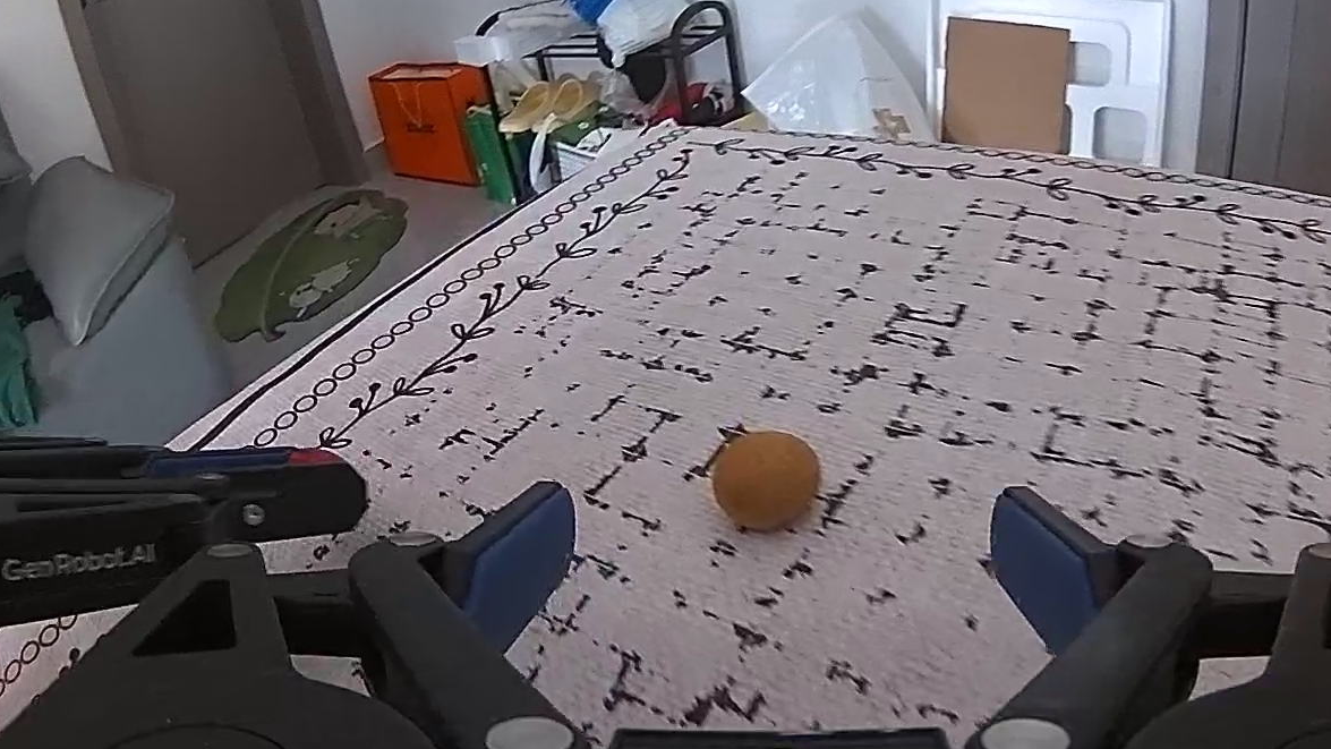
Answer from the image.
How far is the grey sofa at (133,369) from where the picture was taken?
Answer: Approx. 118.9 cm
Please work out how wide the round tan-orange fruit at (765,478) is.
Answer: Approx. 2.9 cm
